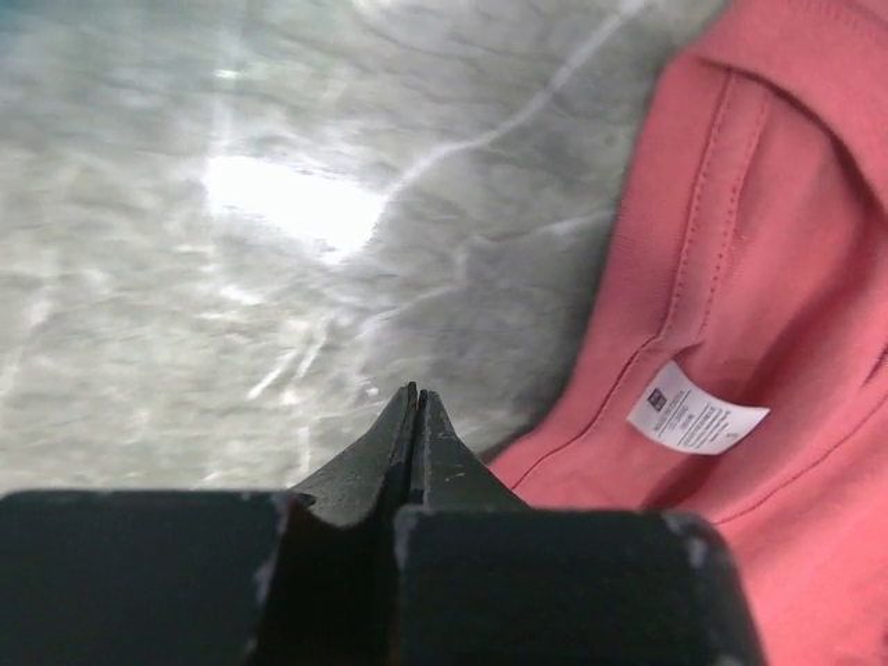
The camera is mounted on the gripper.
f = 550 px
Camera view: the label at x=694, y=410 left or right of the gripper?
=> right
